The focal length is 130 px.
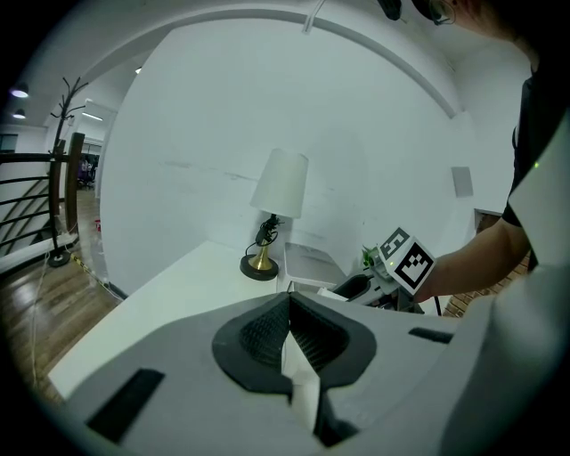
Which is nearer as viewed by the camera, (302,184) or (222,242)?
(302,184)

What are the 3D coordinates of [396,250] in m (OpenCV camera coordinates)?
(0.167, 0.036, 0.169)

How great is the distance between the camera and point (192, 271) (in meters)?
0.331

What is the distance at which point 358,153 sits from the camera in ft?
1.642

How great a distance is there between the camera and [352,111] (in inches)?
18.01

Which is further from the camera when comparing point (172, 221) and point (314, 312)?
point (172, 221)

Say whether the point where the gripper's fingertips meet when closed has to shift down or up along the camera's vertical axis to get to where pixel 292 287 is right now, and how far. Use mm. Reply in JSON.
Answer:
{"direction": "down", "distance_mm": 94}

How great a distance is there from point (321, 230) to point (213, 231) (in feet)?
1.518

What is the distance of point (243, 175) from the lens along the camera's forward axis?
0.495 m

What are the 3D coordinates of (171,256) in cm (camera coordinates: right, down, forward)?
(-57.0, 14.9, 54.1)

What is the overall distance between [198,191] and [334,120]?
2.122 ft

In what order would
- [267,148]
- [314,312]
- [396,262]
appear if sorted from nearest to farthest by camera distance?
[314,312]
[396,262]
[267,148]

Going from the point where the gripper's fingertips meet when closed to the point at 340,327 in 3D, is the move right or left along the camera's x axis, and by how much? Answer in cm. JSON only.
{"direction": "right", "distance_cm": 1.9}

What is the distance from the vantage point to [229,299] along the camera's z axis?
28.8 cm

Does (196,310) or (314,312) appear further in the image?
(196,310)

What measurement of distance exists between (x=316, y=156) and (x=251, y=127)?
0.936 feet

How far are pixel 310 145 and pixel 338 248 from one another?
0.455m

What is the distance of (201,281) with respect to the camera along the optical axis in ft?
1.010

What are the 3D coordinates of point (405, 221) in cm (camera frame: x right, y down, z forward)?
(64.0, -3.0, 58.3)

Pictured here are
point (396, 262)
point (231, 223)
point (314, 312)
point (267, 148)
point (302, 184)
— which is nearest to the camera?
point (314, 312)

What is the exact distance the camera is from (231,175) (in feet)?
1.614

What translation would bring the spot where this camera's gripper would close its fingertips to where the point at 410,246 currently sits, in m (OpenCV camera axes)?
(0.170, -0.026, 0.042)

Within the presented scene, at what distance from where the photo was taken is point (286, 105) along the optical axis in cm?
44.2

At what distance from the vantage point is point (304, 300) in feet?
0.317

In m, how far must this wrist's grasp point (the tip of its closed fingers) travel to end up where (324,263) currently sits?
0.369

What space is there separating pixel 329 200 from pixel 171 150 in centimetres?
73.8

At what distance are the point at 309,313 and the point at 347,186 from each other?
0.559 m
